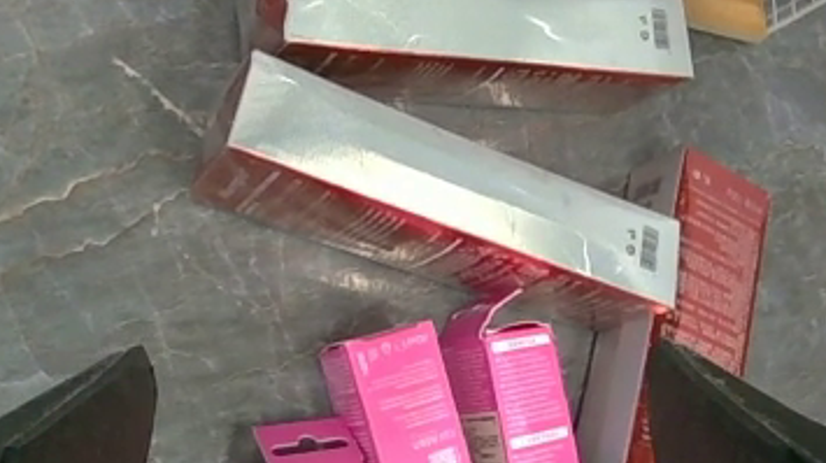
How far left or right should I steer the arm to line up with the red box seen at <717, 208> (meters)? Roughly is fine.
0.14 m right

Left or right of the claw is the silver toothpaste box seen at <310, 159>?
Left

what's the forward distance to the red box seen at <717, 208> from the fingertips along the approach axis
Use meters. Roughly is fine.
0.20 m

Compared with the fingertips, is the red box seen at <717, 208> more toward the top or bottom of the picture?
Top

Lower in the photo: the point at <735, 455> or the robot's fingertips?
The point at <735, 455>

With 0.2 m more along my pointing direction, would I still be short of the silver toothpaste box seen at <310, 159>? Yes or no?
No

